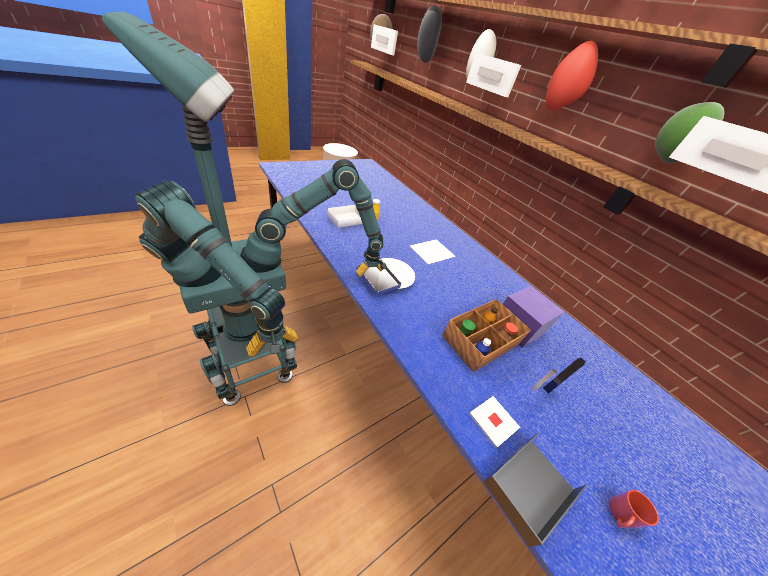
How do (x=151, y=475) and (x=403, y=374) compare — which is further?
(x=403, y=374)

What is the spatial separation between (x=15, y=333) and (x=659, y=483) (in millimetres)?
3372

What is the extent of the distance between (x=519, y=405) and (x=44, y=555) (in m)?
2.009

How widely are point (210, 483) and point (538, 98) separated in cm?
340.0

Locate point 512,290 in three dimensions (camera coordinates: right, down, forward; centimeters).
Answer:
(78.5, 1.5, 172.8)

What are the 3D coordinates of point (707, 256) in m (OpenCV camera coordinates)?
(2.007, -0.195, 1.754)

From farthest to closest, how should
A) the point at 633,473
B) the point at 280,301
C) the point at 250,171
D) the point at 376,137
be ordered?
1. the point at 376,137
2. the point at 250,171
3. the point at 633,473
4. the point at 280,301

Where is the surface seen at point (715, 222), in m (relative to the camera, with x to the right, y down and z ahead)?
(1.778, -0.351, 1.516)

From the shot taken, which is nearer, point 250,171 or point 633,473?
point 633,473

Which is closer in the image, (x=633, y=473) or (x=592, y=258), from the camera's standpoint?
(x=633, y=473)

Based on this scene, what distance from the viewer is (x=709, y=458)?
1154mm

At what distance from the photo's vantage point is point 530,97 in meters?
2.347

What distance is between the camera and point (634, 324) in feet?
7.073

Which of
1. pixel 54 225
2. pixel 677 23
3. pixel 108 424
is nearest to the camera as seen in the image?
pixel 108 424

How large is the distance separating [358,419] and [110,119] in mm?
3040

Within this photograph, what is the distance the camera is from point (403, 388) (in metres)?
1.954

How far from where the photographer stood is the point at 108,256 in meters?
2.305

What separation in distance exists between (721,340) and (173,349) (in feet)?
11.551

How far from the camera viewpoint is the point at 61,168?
2319 millimetres

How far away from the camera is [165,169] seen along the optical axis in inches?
106.04

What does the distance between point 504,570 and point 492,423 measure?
0.914 meters

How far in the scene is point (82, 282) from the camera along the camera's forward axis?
208.2 cm

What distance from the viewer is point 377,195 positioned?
2.318m
